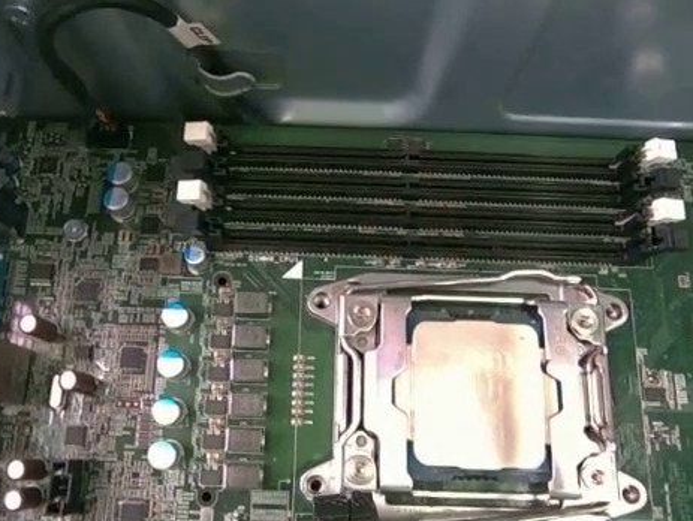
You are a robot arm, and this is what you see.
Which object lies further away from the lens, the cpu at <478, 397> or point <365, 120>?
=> Farther: point <365, 120>
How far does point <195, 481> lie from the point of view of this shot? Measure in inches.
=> The camera is 6.7 in from point <195, 481>.
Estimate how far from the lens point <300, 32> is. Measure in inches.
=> I'd estimate 6.7 in.
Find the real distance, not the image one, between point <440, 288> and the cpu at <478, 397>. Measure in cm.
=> Approximately 3.6 cm.
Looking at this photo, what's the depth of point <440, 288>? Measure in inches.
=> 7.5 in from the camera.
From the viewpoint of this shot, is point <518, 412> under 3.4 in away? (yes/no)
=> no
